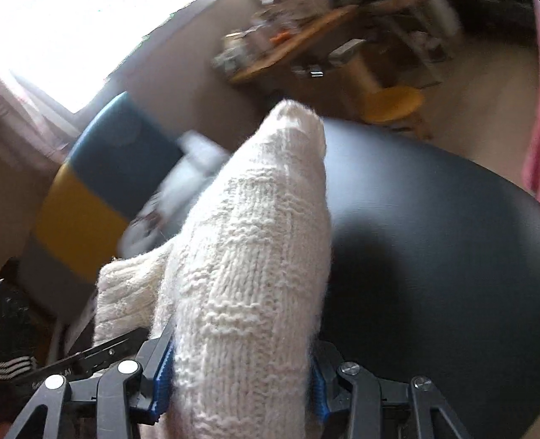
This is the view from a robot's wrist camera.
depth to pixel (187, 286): 9.2 centimetres
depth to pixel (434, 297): 15.0 centimetres
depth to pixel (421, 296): 15.7 centimetres
